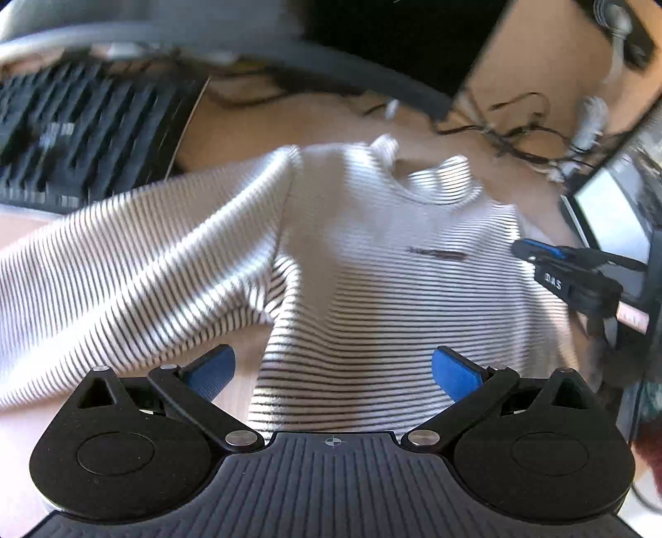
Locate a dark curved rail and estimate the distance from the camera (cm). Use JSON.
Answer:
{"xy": [290, 46], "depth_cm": 14.0}

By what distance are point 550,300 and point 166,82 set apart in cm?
38.1

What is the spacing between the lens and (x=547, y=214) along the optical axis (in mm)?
376

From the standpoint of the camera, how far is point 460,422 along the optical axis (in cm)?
6.5

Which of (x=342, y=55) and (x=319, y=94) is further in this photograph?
(x=319, y=94)

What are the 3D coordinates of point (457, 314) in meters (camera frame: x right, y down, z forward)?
(0.083, 0.027, 0.191)

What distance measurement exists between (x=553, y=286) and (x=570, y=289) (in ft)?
0.057

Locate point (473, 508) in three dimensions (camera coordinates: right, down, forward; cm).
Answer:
(2.4, 4.0, 3.7)

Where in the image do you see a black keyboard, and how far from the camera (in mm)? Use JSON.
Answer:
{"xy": [87, 133], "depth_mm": 139}

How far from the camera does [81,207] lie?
0.134 m

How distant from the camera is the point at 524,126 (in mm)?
362

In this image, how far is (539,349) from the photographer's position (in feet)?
0.668

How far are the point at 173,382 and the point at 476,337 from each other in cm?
17.9

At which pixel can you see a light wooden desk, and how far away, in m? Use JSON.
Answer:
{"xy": [323, 120], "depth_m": 0.280}

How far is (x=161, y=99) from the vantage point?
16.4cm

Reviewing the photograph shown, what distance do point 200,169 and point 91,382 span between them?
17.3cm

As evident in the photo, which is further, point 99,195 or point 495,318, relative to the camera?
point 495,318

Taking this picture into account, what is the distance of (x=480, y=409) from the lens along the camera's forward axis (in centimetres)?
6.9

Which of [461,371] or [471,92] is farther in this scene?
[471,92]

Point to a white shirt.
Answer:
(352, 257)

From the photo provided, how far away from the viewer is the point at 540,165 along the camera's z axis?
417 millimetres
